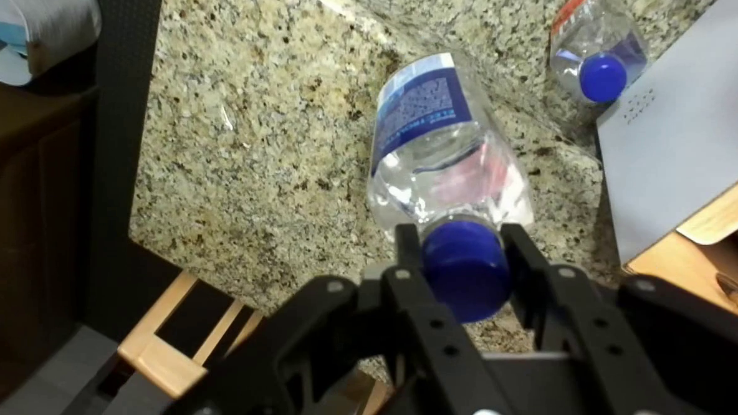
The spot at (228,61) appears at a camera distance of 19.0 inches.
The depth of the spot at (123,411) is 39.5 inches.
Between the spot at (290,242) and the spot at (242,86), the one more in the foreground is the spot at (242,86).
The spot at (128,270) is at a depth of 98.6 inches.
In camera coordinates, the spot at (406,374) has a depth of 4.1 inches.
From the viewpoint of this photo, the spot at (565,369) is 3.6 inches away.
